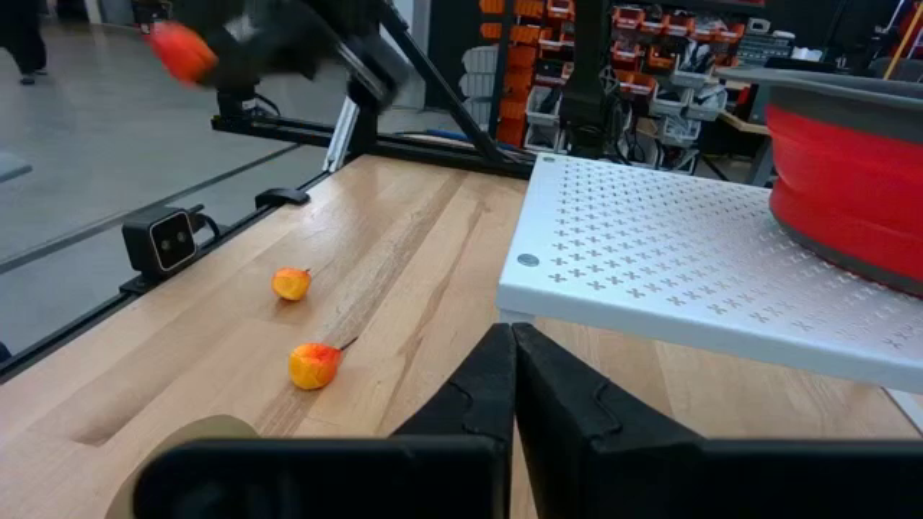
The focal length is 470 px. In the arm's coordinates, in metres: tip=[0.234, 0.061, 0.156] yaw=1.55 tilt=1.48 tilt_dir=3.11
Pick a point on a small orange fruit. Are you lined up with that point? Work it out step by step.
Small orange fruit: at (293, 278)
Where the gripper would land, going straight down: below the image
Gap right in the image ≈ -0.142 m
Gap up in the image ≈ 0.250 m
Image right, in the arm's axes = (cos(yaw), sin(yaw)) = (cos(1.55), sin(1.55)) = (0.021, 1.000)
Image up, in the arm's axes = (-sin(yaw), cos(yaw)) = (-1.000, 0.021)
Move = gap right * image right + gap up * image up = -0.142 * (0.021, 1.000) + 0.250 * (-1.000, 0.021) = (-0.253, -0.137) m
New position = tip + move = (0.234, 0.061) + (-0.253, -0.137) = (-0.019, -0.076) m
Distance to move = sqrt((-0.253)^2 + (-0.137)^2) = 0.288 m
Lined up (within 0.02 m)? 0.288 >= 0.02, so no
